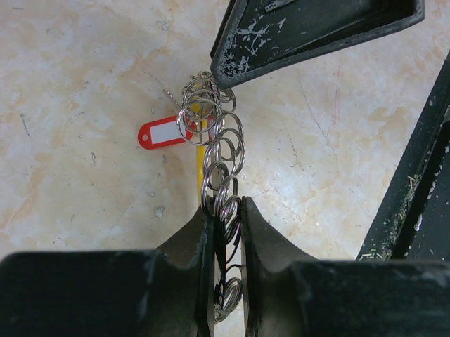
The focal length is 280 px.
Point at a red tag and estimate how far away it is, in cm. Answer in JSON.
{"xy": [158, 133], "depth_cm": 21.3}
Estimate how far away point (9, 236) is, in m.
0.187
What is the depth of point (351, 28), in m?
0.111
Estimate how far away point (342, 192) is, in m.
0.255
